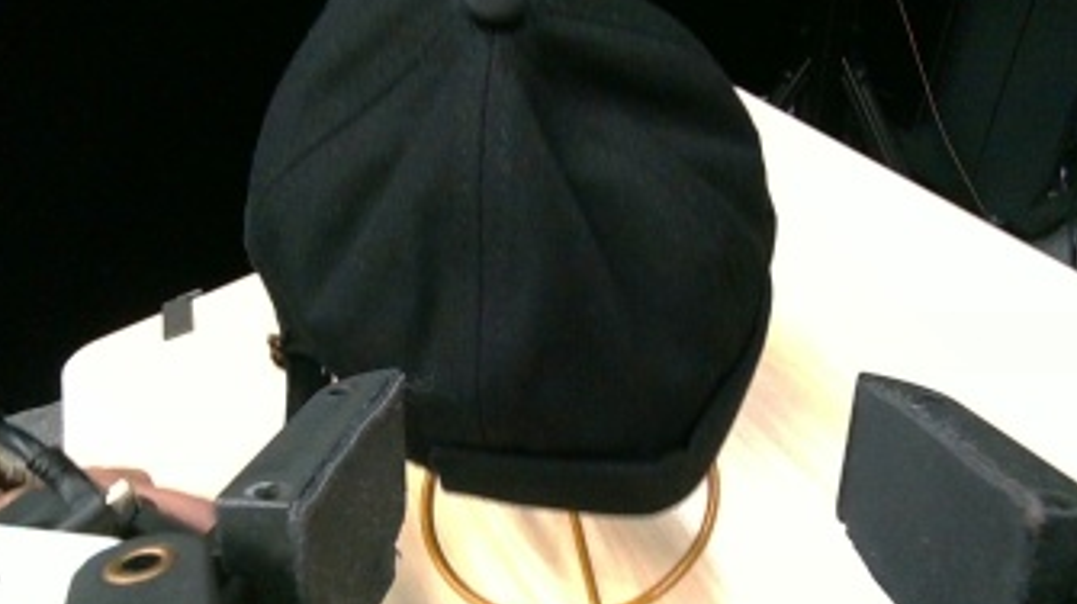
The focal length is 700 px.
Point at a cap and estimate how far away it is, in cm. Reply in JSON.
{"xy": [519, 220], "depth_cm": 17.1}
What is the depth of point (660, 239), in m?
0.185
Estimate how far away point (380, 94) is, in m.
0.187
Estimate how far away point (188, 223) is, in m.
1.101
